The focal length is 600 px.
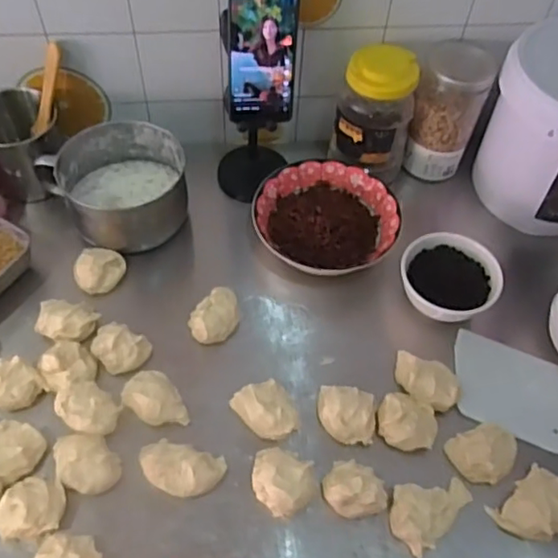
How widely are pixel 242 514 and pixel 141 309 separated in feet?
0.94

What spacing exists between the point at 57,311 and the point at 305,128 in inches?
17.17

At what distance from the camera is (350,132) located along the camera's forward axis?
76.1 centimetres

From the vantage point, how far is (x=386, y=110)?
721 mm

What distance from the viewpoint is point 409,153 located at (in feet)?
2.73

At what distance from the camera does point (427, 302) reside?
67.3cm

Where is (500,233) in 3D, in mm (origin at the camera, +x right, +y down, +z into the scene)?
(311, -64, 838)

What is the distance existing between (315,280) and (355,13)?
0.33 meters

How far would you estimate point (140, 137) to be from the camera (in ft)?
2.50

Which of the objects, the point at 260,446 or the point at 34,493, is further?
the point at 260,446

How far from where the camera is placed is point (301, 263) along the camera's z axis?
0.71 meters

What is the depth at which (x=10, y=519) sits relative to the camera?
530 mm

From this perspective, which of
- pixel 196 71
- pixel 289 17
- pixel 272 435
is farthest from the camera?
pixel 196 71

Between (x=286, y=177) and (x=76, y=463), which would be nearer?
(x=76, y=463)

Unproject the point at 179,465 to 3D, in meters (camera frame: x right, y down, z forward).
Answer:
(-0.093, 0.175, 0.560)

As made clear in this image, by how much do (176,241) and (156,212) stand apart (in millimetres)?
87

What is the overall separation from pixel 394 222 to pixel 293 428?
28.9 cm

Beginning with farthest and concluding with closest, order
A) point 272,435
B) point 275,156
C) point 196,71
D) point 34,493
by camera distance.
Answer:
point 275,156 > point 196,71 > point 272,435 > point 34,493

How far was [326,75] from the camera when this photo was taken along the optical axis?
0.80m

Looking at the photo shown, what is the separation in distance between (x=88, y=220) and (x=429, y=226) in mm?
545

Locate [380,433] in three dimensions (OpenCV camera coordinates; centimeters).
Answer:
(10.5, 16.0, 61.8)

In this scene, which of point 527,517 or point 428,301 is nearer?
point 527,517

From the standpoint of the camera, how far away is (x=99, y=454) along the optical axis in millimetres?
562
